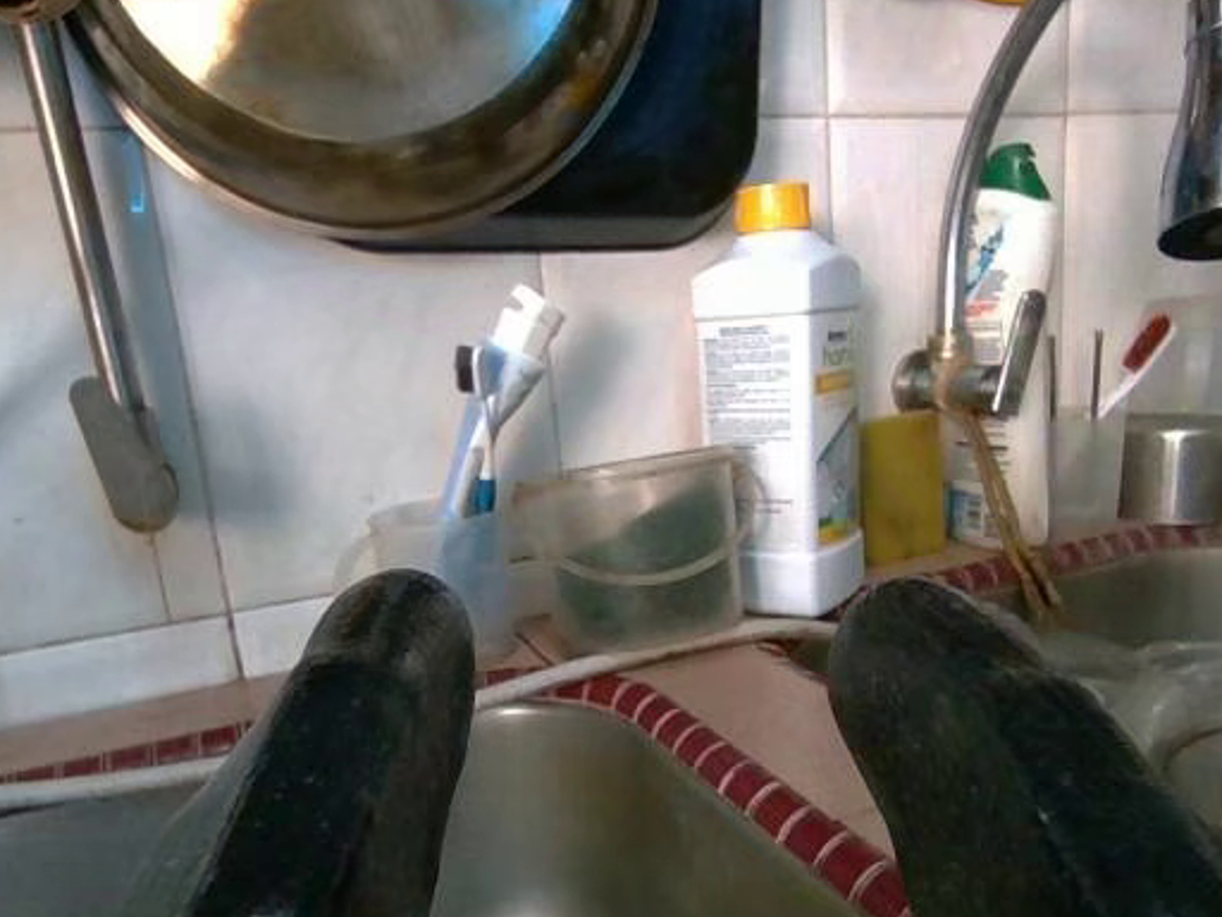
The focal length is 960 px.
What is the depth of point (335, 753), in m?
0.068
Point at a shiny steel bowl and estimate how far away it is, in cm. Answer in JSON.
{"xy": [344, 108], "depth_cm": 41.2}
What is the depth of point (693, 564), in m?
0.458
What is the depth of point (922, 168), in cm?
61.5
